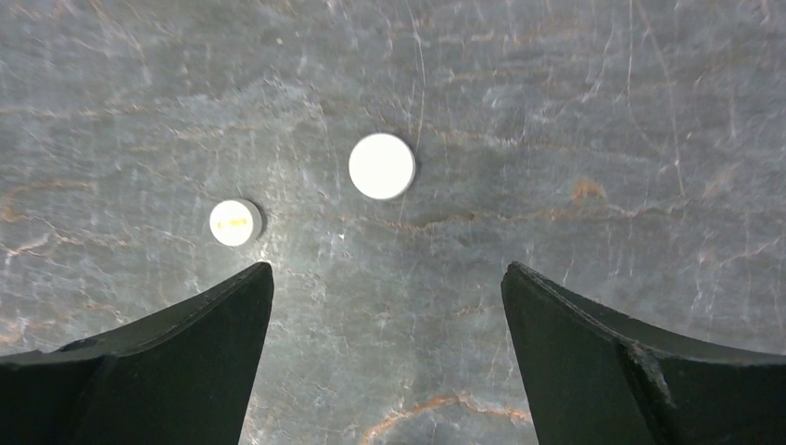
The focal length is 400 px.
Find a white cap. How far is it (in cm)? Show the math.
Pixel: (380, 158)
Opposite edges: (348, 166), (414, 166)
Span in pixels = 414 - 348 = 66 px
Actual span ≈ 3.9 cm
Depth = focal length * actual span / span in pixels = 400 * 3.9 / 66 = 23.6 cm
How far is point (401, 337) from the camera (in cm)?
25.8
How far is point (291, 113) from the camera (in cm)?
25.3
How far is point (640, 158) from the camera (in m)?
0.235
